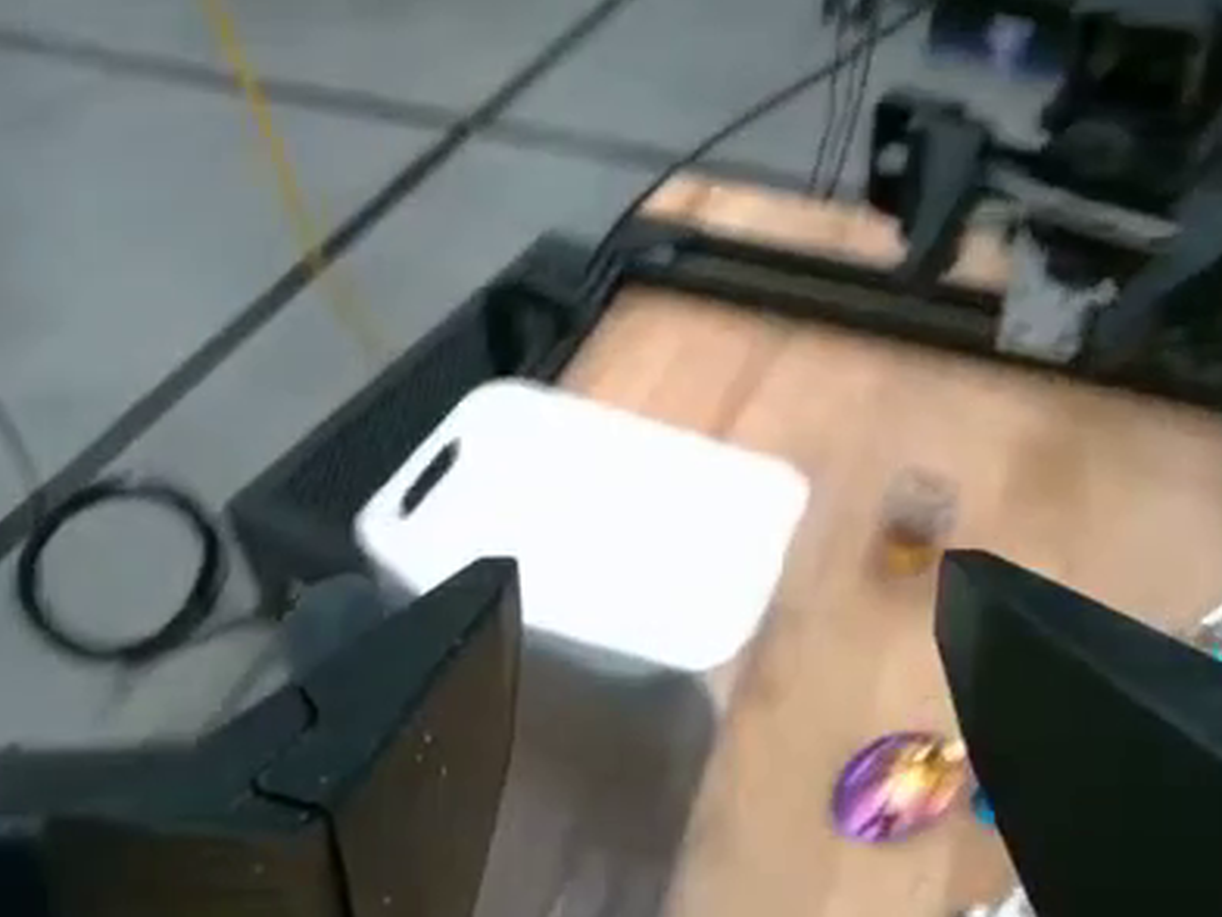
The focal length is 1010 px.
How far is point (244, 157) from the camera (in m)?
2.755
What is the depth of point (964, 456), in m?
0.638
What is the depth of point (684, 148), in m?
2.764
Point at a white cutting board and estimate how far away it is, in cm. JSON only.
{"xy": [637, 513], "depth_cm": 50.8}
